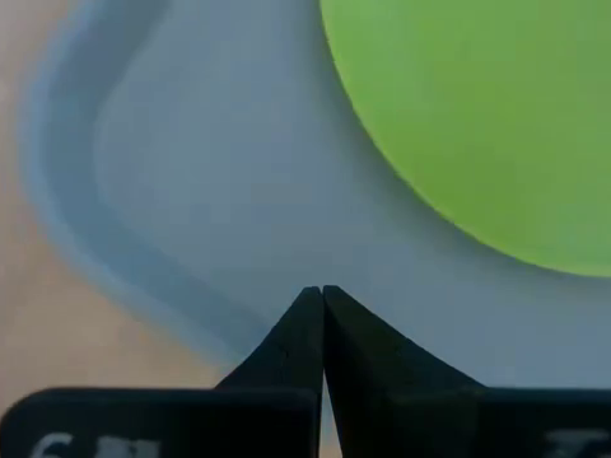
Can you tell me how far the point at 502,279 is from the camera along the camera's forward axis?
0.197 m

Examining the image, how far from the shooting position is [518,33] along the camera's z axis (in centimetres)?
18.7

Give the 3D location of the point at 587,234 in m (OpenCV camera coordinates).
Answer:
(0.126, 0.003, 0.193)

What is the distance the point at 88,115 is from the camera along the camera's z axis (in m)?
0.167

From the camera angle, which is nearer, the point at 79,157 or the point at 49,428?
the point at 49,428

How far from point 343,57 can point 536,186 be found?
103 millimetres

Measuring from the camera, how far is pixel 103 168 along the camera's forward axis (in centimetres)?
16.9

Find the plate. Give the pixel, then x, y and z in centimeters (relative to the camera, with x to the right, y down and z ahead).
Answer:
(513,115), at (9.1, -5.0, 18.8)

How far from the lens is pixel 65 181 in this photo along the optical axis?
167mm

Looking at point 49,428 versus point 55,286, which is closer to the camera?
point 49,428

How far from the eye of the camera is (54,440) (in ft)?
0.116

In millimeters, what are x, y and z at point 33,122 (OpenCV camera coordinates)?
(-114, -45, 164)

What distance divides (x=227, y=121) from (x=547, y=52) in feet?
0.474

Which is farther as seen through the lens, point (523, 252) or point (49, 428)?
point (523, 252)

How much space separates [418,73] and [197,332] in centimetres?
14.5

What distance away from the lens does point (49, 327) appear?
167 millimetres

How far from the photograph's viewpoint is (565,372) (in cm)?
20.3

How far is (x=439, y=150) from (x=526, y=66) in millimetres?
54
